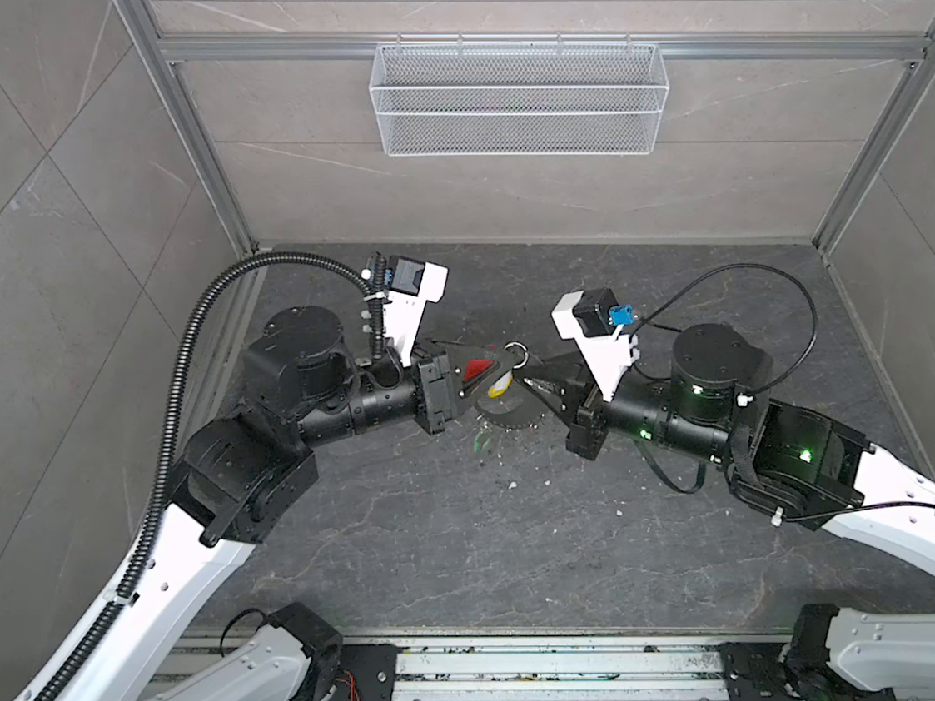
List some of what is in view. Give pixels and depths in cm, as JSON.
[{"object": "white wire mesh basket", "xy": [556, 106], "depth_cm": 90.0}]
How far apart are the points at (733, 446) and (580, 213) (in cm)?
82.0
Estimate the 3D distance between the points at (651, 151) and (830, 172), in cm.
41.5
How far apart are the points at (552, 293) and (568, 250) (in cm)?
11.8
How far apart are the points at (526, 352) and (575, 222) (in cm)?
70.7
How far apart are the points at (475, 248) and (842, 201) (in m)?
0.718
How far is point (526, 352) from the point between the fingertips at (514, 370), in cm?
3.1
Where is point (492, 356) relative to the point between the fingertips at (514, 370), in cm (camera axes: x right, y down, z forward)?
-2.1, -1.7, -3.7
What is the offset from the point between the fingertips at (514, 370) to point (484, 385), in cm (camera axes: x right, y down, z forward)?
-2.8, 1.0, -3.9
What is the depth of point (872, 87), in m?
1.003
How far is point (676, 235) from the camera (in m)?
1.269
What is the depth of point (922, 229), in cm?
100.3
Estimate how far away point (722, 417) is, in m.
0.461
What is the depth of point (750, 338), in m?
1.090
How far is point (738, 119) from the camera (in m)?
1.050
